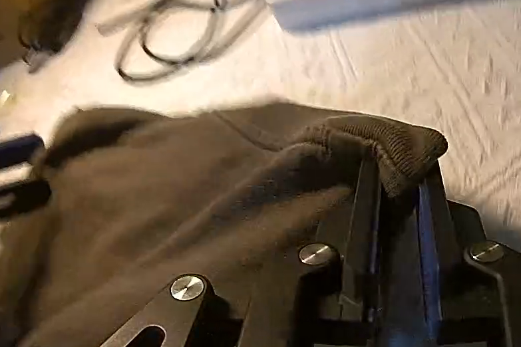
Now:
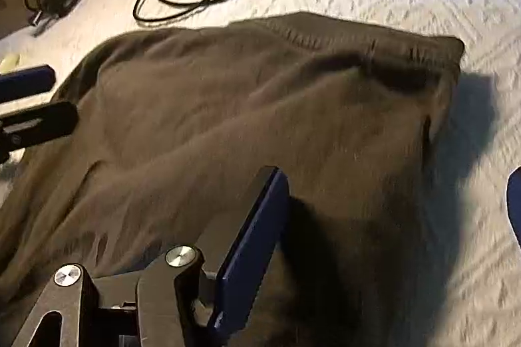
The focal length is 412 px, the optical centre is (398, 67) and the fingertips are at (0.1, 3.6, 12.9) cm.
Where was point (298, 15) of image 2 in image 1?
[263, 106]
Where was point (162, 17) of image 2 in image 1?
[146, 75]
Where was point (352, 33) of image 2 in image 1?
[318, 131]
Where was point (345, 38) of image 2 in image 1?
[307, 138]
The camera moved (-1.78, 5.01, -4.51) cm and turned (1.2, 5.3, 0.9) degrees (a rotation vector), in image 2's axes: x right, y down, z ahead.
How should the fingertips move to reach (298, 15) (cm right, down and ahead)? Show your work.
Same point in image 1: (263, 106)
Lens distortion: small
Without the rotation = (263, 106) rotated by (-1.2, -5.3, -0.9) degrees = (220, 119)
Disparity in y = 119 - 15 = 104 px
Pixels from centre = 119 - 67 = 52 px
Depth = (focal length × move down - pixels from centre × move ahead) / disparity = (412 × 5.01 - 52 × (-4.51)) / 104 = (2064.12 - (-234.52)) / 104 = 2298.64 / 104 = 22.1 cm
Right of the camera ≈ -5.5 cm
Down from the camera ≈ -2.9 cm
Offset = (right, down, depth) - fingertips = (-5.5, -2.9, 22.1) - (0.1, 3.6, 12.9) = (-5.6, -6.5, 9.2) cm
Is that point where the fingertips would close? no
